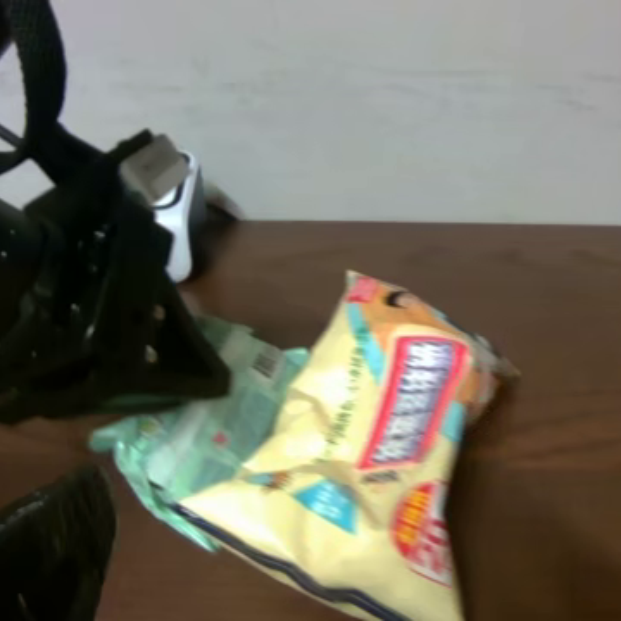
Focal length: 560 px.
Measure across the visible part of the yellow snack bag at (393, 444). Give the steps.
True size ≈ 14.5 cm
Endpoints: (302, 589), (464, 332)
Size in pixels = √((464 - 302)² + (589 - 332)²) = 304 px
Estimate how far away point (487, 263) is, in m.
0.519
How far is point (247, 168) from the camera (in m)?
0.567
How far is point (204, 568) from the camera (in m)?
0.263
